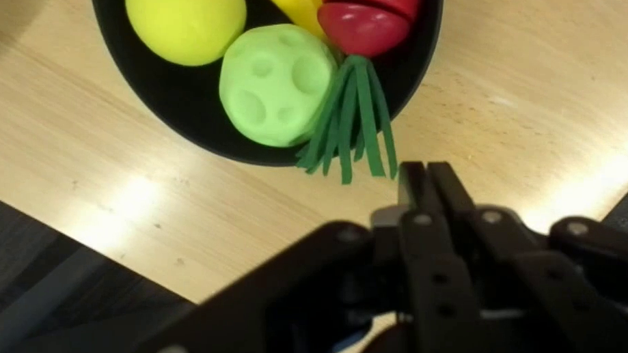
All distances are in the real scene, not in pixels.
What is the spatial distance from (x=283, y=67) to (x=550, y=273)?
17.9 centimetres

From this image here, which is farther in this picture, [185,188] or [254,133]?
[185,188]

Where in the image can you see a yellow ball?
(184, 5)

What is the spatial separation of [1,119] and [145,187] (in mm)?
108

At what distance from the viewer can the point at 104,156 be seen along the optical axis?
366mm

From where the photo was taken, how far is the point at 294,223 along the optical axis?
14.12 inches

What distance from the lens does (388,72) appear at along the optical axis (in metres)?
0.27

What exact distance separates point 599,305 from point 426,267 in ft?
0.10

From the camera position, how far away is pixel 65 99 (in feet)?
1.17

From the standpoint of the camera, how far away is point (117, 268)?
4.954 feet

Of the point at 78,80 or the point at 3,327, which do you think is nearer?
the point at 78,80

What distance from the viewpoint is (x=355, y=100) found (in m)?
0.25

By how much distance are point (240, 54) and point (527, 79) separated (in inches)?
6.67

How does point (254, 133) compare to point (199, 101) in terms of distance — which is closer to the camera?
point (254, 133)

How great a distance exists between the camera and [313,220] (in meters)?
0.35

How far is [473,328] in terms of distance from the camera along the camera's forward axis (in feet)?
0.26

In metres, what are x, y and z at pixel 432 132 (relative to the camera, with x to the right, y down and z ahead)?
(0.076, -0.028, 0.316)

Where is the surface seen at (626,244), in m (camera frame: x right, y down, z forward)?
(0.071, 0.015, 0.109)

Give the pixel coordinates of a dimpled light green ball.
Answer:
[277, 86]
